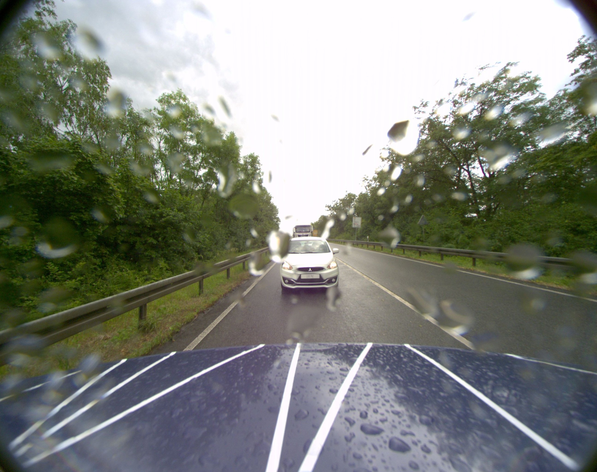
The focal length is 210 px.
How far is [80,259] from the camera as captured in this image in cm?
598

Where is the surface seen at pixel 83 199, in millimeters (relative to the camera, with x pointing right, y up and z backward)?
(-6164, 1101, -5967)

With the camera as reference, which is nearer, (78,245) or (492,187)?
(78,245)

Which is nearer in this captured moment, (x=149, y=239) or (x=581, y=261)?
(x=581, y=261)

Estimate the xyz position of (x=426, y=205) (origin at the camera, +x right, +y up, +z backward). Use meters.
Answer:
(13.31, 3.46, -22.02)

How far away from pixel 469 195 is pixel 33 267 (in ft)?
76.6

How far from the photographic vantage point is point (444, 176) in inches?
669

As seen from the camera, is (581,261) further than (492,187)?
No

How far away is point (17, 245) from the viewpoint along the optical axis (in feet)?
16.7

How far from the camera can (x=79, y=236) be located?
6428 millimetres

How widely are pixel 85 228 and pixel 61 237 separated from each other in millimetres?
1035

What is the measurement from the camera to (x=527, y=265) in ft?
21.5

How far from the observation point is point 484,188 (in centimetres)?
1313

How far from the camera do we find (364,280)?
7457 mm

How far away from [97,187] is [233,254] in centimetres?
1051

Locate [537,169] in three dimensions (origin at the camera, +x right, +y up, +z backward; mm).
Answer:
(10329, 2998, -9126)

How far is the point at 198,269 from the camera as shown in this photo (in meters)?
10.6

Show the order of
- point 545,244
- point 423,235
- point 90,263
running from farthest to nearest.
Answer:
point 423,235 → point 545,244 → point 90,263

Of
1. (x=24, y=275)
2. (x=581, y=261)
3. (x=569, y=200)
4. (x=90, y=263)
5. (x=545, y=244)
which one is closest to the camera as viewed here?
(x=24, y=275)

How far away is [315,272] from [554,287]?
21.7 ft

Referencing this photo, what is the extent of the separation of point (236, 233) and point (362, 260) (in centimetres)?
1105

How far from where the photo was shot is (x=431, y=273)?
27.8ft

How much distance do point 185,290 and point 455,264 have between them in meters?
11.7
